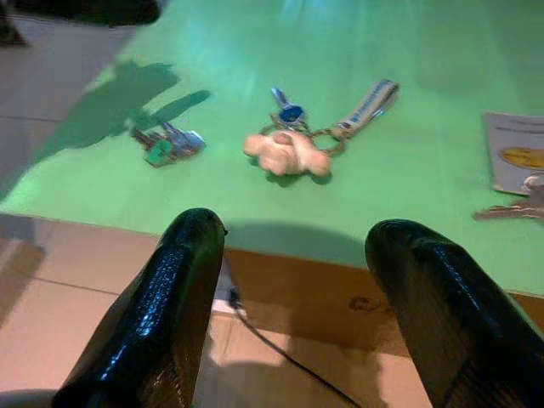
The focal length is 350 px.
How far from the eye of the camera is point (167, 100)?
0.909 feet

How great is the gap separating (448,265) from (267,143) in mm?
147

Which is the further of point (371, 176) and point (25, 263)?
point (25, 263)

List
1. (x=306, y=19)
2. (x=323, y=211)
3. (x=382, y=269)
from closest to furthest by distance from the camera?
1. (x=382, y=269)
2. (x=323, y=211)
3. (x=306, y=19)

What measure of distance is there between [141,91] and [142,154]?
81 millimetres

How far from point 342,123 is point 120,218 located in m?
0.157

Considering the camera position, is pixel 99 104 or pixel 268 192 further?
pixel 99 104

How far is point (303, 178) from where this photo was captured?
213 mm

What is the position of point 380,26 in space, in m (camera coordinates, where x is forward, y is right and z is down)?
(0.328, 0.105, -0.168)

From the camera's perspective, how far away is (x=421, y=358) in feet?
0.259

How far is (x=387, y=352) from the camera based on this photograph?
67.7cm

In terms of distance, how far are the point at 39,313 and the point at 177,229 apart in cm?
92.4

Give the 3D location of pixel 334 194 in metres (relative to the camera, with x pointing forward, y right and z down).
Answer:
(0.205, 0.038, -0.004)

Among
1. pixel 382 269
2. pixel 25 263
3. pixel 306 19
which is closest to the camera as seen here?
pixel 382 269

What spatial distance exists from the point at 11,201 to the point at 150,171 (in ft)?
0.294

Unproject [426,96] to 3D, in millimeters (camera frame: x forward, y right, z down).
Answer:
(257, 118, -79)

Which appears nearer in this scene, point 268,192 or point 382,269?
point 382,269

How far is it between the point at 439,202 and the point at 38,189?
0.835 feet

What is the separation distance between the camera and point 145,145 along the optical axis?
24.1cm

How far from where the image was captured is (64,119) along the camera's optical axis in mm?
271

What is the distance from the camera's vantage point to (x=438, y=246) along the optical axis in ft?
0.239

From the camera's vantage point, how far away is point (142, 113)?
269mm

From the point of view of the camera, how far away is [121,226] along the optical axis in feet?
0.655
